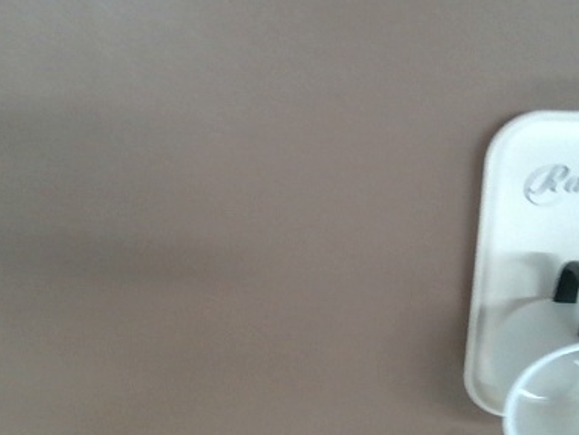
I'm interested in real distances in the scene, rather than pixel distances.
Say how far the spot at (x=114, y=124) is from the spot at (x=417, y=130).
Close to 21.3 cm.
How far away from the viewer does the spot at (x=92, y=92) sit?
About 42.7 cm from the camera.
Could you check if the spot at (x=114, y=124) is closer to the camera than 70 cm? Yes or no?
Yes
